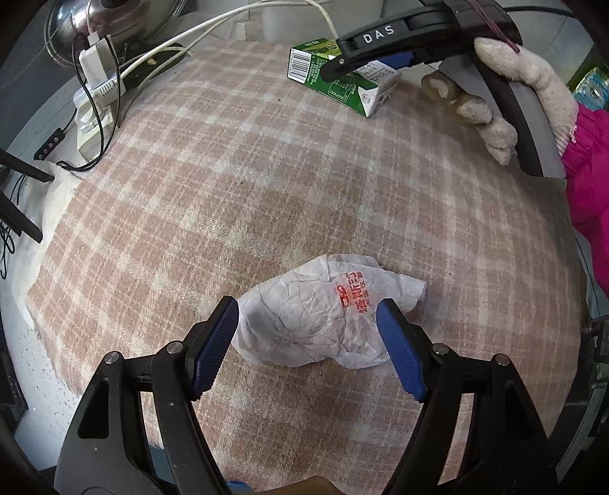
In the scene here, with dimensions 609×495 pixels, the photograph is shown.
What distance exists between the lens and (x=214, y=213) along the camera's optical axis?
15.4 centimetres

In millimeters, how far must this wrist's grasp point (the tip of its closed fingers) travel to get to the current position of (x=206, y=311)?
61

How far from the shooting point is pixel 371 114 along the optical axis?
20.6cm

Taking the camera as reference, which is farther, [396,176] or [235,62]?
[235,62]

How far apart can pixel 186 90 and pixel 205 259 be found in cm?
20.1

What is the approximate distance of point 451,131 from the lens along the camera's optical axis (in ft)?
0.730

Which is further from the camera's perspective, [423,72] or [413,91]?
[423,72]

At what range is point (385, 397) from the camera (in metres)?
0.119

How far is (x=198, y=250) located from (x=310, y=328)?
3.40 inches

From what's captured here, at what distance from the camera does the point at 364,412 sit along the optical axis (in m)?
0.115

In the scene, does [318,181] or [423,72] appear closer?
[318,181]

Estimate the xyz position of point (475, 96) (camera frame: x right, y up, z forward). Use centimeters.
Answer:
(12.5, 10.6, 11.3)

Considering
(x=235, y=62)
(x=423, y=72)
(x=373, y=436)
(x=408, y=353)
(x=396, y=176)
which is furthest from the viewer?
(x=423, y=72)

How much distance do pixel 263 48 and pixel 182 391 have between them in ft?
1.206

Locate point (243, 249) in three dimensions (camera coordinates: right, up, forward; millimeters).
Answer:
(-40, -5, 148)

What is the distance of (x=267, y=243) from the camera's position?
15.1cm

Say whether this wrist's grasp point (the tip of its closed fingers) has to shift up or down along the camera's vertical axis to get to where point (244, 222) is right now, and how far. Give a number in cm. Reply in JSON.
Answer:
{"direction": "up", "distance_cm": 4.7}

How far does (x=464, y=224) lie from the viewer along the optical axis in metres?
0.173

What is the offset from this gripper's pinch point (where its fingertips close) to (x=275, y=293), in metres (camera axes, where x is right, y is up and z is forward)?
(-0.017, 0.005, 0.002)

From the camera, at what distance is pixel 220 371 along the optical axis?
11.9 cm

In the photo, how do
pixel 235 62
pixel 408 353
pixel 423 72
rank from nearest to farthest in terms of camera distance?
pixel 408 353
pixel 235 62
pixel 423 72

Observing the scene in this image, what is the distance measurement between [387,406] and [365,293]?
0.078m

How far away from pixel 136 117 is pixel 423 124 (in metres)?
0.320

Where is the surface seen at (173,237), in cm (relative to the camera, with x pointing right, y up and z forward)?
(-9.2, 0.2, 14.5)

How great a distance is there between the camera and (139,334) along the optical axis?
0.118 meters

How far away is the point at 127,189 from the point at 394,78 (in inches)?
11.13

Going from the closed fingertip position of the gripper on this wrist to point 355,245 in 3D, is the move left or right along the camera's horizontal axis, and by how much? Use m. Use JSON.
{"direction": "right", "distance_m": 0.034}
